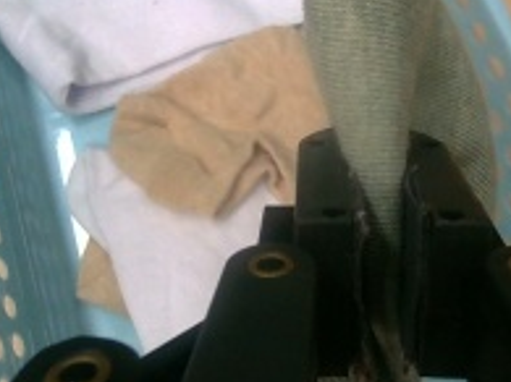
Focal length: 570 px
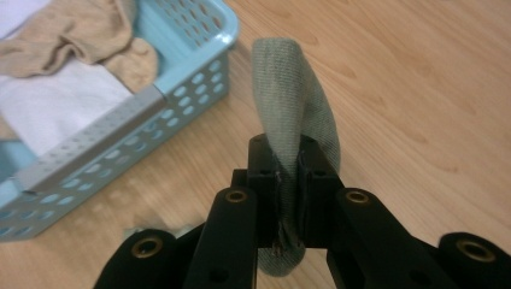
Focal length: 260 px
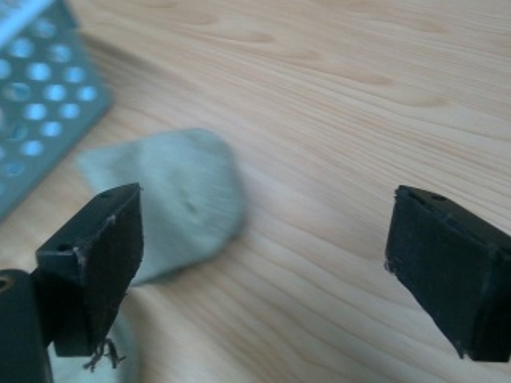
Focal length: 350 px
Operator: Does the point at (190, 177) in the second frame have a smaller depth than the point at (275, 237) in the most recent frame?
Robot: no
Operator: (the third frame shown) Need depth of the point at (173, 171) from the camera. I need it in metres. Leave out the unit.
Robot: 0.186
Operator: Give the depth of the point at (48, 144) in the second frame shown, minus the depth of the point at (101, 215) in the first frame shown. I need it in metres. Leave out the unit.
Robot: -0.052
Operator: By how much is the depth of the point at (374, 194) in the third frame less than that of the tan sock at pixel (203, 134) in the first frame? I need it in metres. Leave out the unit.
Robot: 0.058
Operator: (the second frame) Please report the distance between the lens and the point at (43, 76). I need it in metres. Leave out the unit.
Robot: 0.207
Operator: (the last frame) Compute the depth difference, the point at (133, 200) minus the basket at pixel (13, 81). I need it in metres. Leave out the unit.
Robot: -0.063
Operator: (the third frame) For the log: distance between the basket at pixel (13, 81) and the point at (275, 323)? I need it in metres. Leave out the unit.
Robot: 0.163
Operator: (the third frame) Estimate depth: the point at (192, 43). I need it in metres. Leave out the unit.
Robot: 0.247
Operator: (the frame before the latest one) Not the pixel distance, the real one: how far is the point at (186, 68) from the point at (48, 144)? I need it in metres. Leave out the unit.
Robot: 0.125
